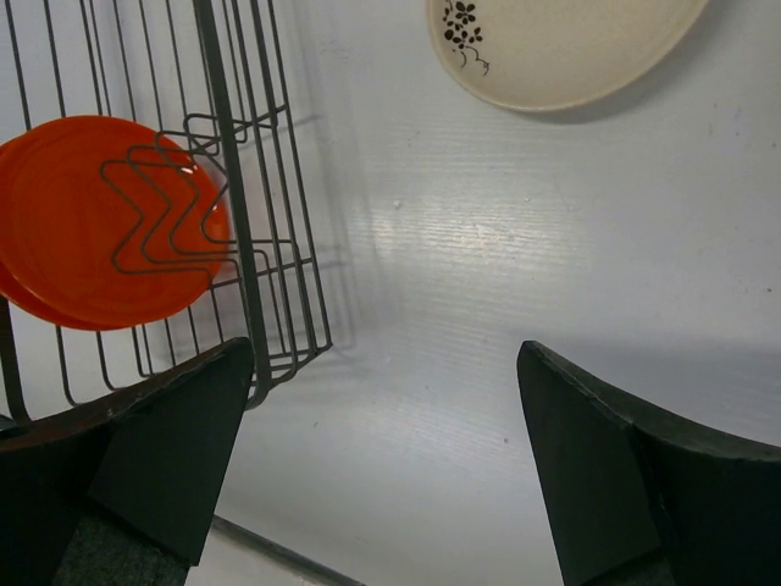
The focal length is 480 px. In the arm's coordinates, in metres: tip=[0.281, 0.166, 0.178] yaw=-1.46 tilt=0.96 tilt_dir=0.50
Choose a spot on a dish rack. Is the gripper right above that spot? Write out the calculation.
Dish rack: at (186, 67)
Spot straight below the gripper: (511, 326)
Offset right in the picture ≈ -0.274 m
Offset up in the picture ≈ 0.212 m
Picture right, in the arm's axes = (cos(yaw), sin(yaw)) = (cos(-1.46), sin(-1.46)) = (0.111, -0.994)
Picture up, in the arm's axes = (-sin(yaw), cos(yaw)) = (0.994, 0.111)
Move = offset right × picture right + offset up × picture up = -0.274 × (0.111, -0.994) + 0.212 × (0.994, 0.111) = (0.180, 0.296) m
Target = tip + move = (0.281, 0.166) + (0.180, 0.296) = (0.461, 0.462) m
Distance to move = √(0.180² + 0.296²) = 0.346 m
Lined up (within 0.02 m)? 0.346 ≥ 0.02, so no
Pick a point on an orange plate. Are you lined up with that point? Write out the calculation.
Orange plate: at (79, 219)
Spot straight below the gripper: (511, 326)
Offset right in the picture ≈ -0.279 m
Offset up in the picture ≈ 0.071 m
Picture right, in the arm's axes = (cos(yaw), sin(yaw)) = (cos(-1.46), sin(-1.46)) = (0.111, -0.994)
Picture up, in the arm's axes = (-sin(yaw), cos(yaw)) = (0.994, 0.111)
Move = offset right × picture right + offset up × picture up = -0.279 × (0.111, -0.994) + 0.071 × (0.994, 0.111) = (0.040, 0.285) m
Target = tip + move = (0.281, 0.166) + (0.040, 0.285) = (0.321, 0.451) m
Distance to move = √(0.040² + 0.285²) = 0.288 m
Lined up (within 0.02 m)? 0.288 ≥ 0.02, so no
